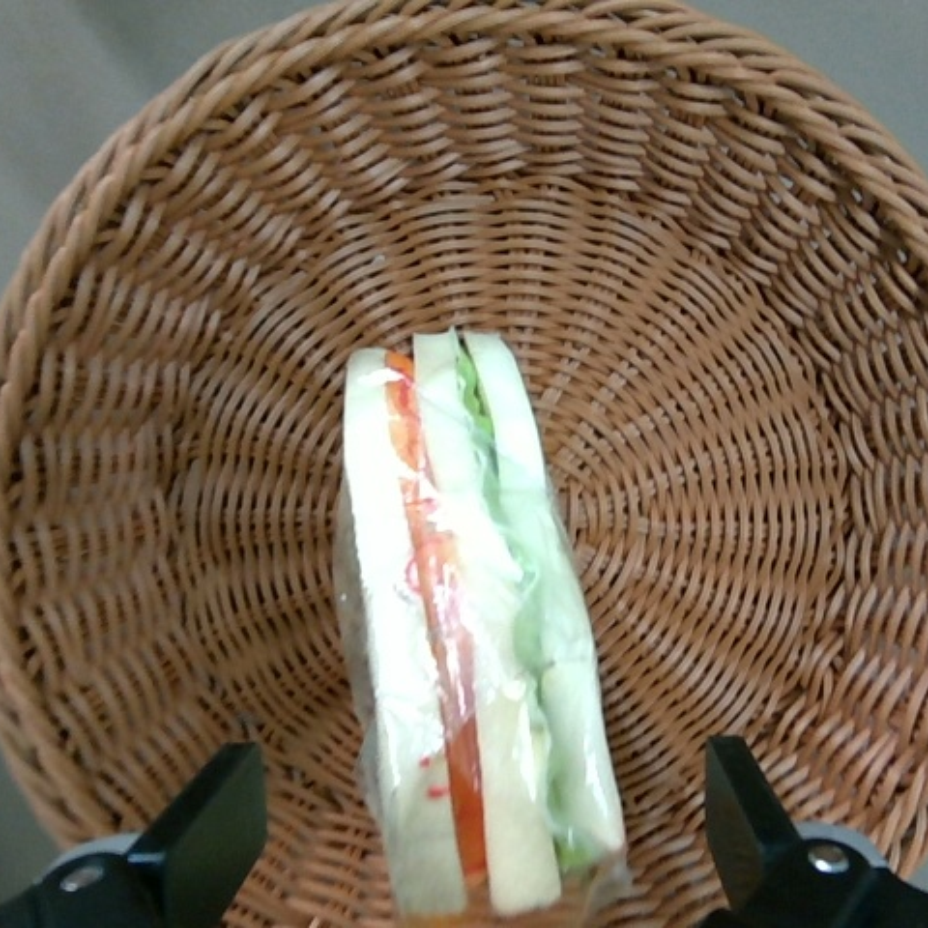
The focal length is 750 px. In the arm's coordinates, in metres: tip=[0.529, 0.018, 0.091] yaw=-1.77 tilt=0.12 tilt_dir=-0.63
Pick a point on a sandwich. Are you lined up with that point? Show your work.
Sandwich: at (468, 640)
Spot straight below the gripper: (479, 715)
Gap right in the image ~ -0.002 m
Gap up in the image ~ 0.018 m
Image right, in the arm's axes = (cos(yaw), sin(yaw)) = (cos(-1.77), sin(-1.77)) = (-0.198, -0.980)
Image up, in the arm's axes = (-sin(yaw), cos(yaw)) = (0.980, -0.198)
Move = gap right * image right + gap up * image up = -0.002 * (-0.198, -0.980) + 0.018 * (0.980, -0.198) = (0.018, -0.002) m
New position = tip + move = (0.529, 0.018) + (0.018, -0.002) = (0.547, 0.016) m
Distance to move = sqrt(0.018**2 + (-0.002)**2) = 0.018 m
Lined up (within 0.02 m)? 0.018 < 0.02, so yes
